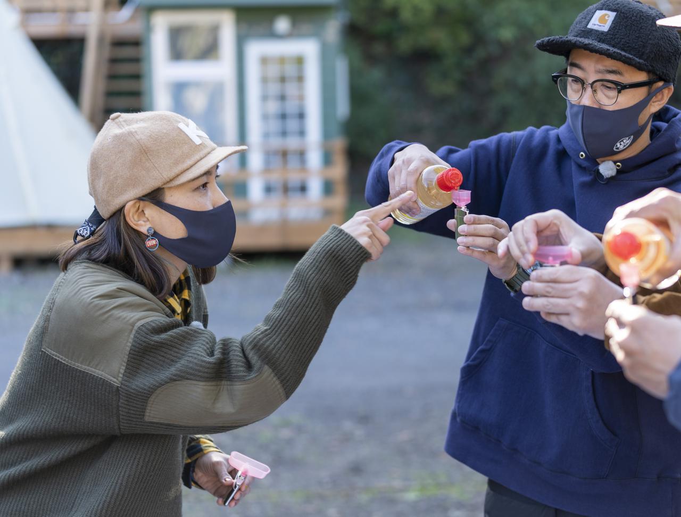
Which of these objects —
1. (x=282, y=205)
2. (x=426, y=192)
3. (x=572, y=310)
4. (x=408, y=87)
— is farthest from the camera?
(x=408, y=87)

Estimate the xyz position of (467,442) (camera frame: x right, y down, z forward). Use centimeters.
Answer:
(43, 62, 276)

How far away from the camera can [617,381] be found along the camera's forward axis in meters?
2.41

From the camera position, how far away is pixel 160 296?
244 cm

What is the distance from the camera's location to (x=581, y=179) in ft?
8.37

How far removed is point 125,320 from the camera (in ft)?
7.06

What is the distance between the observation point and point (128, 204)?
7.84 ft

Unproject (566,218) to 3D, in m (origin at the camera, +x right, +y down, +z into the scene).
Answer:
(0.57, -0.10, 2.05)

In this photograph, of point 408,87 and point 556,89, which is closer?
point 556,89

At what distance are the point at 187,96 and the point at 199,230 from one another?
1325cm

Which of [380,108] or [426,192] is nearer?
[426,192]

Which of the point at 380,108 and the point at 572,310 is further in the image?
the point at 380,108

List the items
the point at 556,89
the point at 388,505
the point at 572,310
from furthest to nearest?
the point at 556,89, the point at 388,505, the point at 572,310

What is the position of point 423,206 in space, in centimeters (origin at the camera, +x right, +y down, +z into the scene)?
(28, -17, 270)

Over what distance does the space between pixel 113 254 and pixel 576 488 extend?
1.55 meters

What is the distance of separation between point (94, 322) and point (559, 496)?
1481mm

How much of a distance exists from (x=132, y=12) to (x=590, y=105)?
52.1 feet

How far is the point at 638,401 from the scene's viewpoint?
7.90 ft

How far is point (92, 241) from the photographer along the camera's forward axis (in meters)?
2.43

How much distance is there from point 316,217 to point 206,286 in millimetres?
3134

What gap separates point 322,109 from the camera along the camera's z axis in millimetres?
15258

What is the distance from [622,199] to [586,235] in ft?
1.60

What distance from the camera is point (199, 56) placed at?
15172 mm
